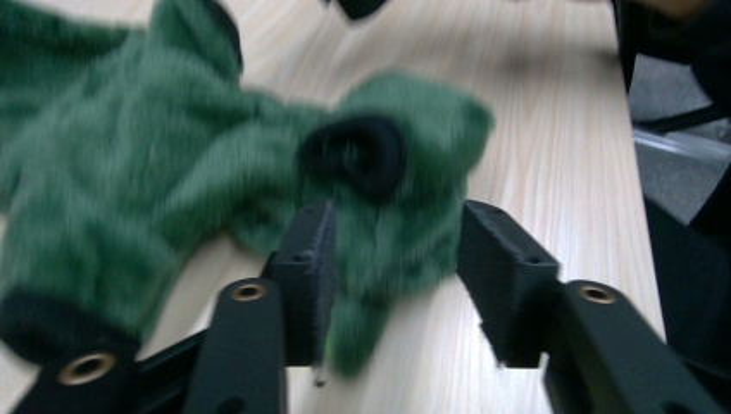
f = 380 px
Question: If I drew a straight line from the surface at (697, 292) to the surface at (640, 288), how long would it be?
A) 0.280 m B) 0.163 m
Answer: B

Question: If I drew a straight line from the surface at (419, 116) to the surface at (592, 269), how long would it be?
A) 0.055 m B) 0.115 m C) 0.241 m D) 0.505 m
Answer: B

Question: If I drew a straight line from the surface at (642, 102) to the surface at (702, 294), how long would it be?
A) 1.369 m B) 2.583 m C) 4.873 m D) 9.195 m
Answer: A

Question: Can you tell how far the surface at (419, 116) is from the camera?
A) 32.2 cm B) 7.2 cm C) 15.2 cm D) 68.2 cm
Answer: C

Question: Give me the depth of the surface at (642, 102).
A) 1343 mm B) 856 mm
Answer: A

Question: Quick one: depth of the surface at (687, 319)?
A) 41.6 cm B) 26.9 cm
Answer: B

